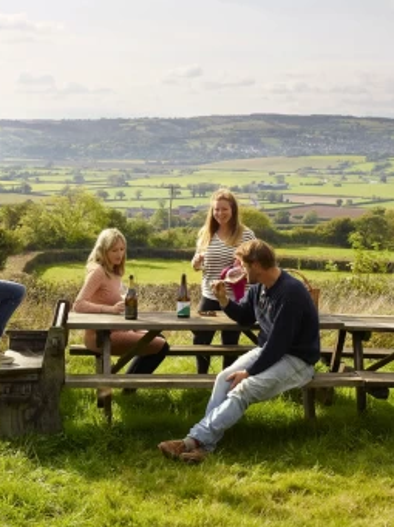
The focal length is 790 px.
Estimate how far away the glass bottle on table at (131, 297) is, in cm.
654.9
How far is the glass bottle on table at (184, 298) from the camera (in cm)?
677.1
